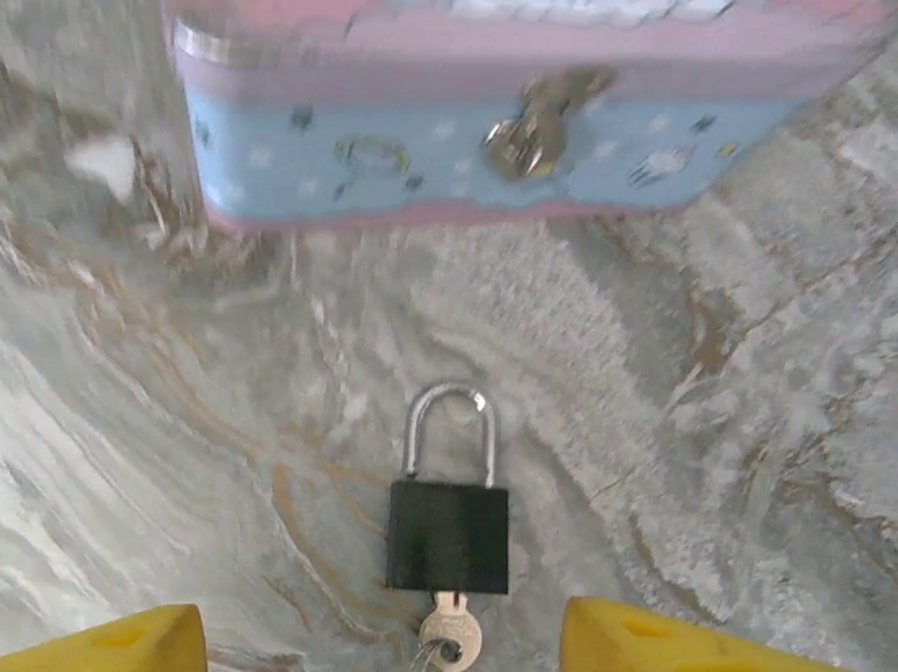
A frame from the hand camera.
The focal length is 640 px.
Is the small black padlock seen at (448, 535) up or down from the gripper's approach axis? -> Down
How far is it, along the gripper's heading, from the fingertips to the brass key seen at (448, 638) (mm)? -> 53 mm
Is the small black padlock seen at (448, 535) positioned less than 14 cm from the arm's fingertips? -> Yes
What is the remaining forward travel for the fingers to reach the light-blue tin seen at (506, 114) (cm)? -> 9.8 cm
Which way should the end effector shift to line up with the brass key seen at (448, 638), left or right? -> Right
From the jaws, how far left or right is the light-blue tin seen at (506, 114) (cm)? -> 3.1 cm to the right
